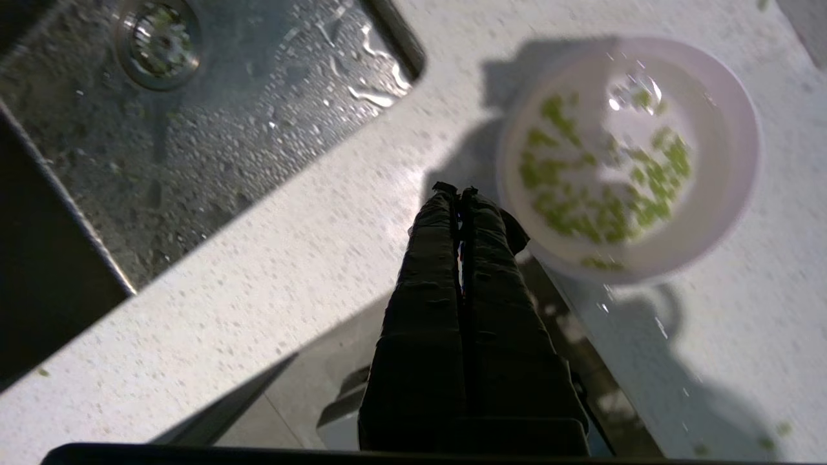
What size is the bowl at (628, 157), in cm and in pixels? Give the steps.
Actual span ≈ 12.3 cm
Edges: (628, 37), (628, 283)
Span in pixels = 283 - 37 = 246 px
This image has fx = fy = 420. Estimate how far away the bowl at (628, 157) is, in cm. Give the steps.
Distance from the camera = focal length * actual span / span in pixels = 420 * 12.3 / 246 = 21.0 cm
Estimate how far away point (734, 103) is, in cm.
19.6
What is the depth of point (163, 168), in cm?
54.5
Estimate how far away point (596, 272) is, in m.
0.229
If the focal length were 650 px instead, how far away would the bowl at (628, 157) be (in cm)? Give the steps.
Distance from the camera = focal length * actual span / span in pixels = 650 * 12.3 / 246 = 32.5 cm
